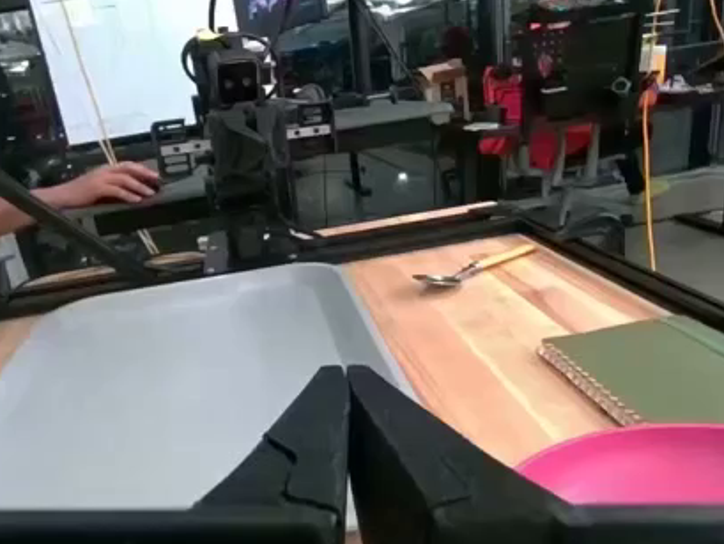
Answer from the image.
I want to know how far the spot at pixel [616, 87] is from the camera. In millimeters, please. Approximately 2367 mm.
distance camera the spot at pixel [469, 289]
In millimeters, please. 659 mm, roughly.
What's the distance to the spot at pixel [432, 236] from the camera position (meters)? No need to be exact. It's 0.81 m away.
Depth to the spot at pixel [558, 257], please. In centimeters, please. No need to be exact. Around 72 cm.
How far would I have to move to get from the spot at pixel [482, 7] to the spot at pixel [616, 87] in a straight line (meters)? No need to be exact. Estimated: 1.32 m.
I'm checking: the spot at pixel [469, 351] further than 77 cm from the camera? no
